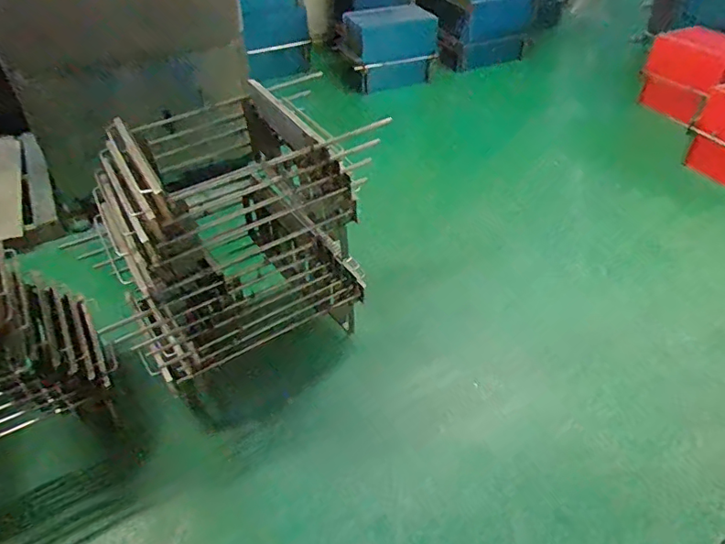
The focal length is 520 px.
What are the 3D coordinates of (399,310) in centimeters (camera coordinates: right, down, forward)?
(14.0, 14.7, 194.6)

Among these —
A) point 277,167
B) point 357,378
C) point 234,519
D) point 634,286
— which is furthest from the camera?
point 634,286

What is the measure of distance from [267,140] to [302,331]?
67.0cm

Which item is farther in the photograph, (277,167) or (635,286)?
(635,286)

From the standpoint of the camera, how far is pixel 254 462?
166.2cm

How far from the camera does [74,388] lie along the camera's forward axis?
56.80 inches

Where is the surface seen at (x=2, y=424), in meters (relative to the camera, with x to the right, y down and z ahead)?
(-0.953, 0.403, 1.367)

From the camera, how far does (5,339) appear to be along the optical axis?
4.053 ft

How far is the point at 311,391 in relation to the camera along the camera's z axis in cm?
187.9

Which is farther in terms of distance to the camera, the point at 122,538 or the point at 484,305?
the point at 484,305

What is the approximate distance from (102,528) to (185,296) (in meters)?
0.707

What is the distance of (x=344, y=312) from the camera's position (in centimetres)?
187.6

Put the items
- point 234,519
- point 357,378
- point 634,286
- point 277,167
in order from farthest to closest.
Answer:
1. point 634,286
2. point 357,378
3. point 234,519
4. point 277,167

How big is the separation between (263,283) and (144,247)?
37.5 centimetres

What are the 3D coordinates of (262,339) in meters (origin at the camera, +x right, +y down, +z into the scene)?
(-0.314, 0.211, 1.617)

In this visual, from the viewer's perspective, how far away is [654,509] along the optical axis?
1576mm

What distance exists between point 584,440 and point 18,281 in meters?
1.886

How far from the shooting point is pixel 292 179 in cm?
136.9

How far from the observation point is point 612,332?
2.068m

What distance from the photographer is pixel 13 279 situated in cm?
160.1

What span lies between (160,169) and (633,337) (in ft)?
6.083

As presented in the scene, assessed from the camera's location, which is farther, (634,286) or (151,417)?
(634,286)

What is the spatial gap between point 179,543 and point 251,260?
0.850 m
